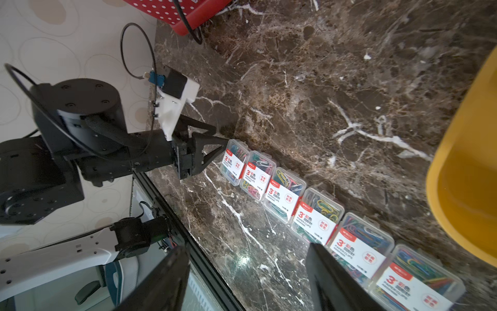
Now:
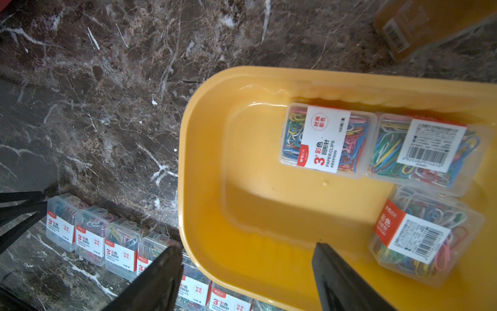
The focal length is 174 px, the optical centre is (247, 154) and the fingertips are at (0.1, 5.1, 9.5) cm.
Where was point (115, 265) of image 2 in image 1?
[273, 205]
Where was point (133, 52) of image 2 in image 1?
[358, 7]
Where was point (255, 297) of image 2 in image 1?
out of view
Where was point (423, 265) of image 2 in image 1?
out of view
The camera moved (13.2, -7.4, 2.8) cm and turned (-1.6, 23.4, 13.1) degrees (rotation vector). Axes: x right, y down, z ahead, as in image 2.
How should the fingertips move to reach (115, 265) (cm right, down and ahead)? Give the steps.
In image 1: (273, 205)
Lens distortion: small
Without the rotation = (273, 205) rotated by (1.6, -23.4, -13.1) degrees = (212, 201)
Parallax in x = 212 - 115 = 97 px
Pixels from centre = 212 - 247 = -35 px
Depth = (focal length * move right - pixels from centre * move ahead) / parallax = (174 * 13.2 - (-35) * 2.8) / 97 = (2296.8 - (-98)) / 97 = 2394.8 / 97 = 24.7 cm
Right of the camera ~ -18.9 cm
Down from the camera ~ 14.8 cm
From the fingertips = (right, down, depth) - fingertips = (-18.9, 14.8, 24.7) - (0.1, 5.1, 9.5) = (-19.0, 9.7, 15.2) cm
Would closing now pinch that exact spot? no
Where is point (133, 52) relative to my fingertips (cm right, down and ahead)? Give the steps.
In image 1: (358, 7)
Lens distortion: small
Without the rotation = (358, 7) rotated by (1.6, -23.4, -13.1) degrees = (246, 5)
Parallax in x = 246 - 133 = 113 px
Pixels from centre = 246 - 247 = -1 px
Depth = (focal length * move right - pixels from centre * move ahead) / parallax = (174 * 13.2 - (-1) * 2.8) / 113 = (2296.8 - (-2.8)) / 113 = 2299.6 / 113 = 20.4 cm
Right of the camera ~ -13.5 cm
Down from the camera ~ -11.1 cm
From the fingertips = (right, down, depth) - fingertips = (-13.5, -11.1, 20.4) - (0.1, 5.1, 9.5) = (-13.6, -16.2, 10.9) cm
Would closing now pinch that exact spot? no
